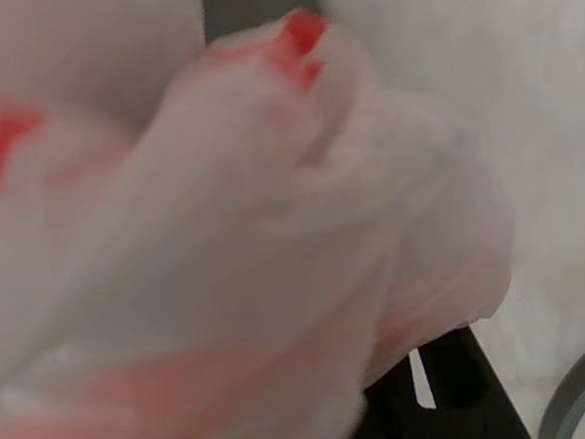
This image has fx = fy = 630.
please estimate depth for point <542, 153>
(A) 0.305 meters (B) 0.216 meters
A
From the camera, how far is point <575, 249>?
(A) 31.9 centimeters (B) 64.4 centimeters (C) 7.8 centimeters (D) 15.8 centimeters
A
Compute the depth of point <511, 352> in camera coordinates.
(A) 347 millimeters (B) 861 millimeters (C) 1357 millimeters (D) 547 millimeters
A
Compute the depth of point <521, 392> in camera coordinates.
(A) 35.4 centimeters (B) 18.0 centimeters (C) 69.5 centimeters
A
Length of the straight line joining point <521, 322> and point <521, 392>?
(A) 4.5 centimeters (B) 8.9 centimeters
A
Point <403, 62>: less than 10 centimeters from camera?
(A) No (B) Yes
A
